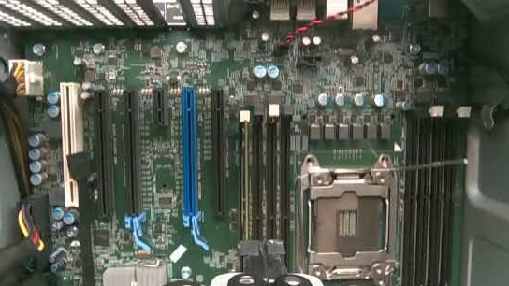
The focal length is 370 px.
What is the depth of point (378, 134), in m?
0.272
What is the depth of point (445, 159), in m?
0.277
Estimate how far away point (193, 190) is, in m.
0.263
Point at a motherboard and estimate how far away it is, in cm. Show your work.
Location: (183, 145)
Edge pixels: (32, 181), (461, 141)
Apparent size = √((461 - 32)² + (181 - 141)²) = 431 px
True size ≈ 31.7 cm
Depth = focal length × true size / apparent size = 370 × 31.7 / 431 = 27.2 cm
